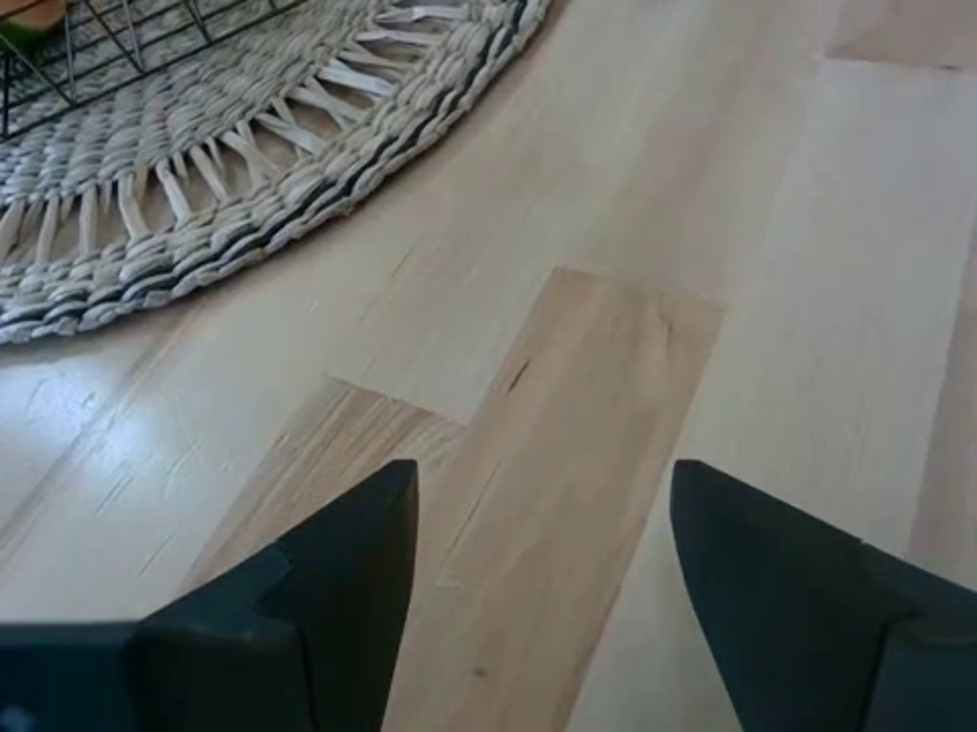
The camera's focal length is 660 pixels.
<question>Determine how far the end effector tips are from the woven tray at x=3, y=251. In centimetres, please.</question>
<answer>19.4</answer>
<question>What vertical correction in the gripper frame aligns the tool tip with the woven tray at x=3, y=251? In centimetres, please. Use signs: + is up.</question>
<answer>2.2</answer>
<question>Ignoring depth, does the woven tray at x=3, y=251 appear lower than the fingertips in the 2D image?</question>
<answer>no</answer>
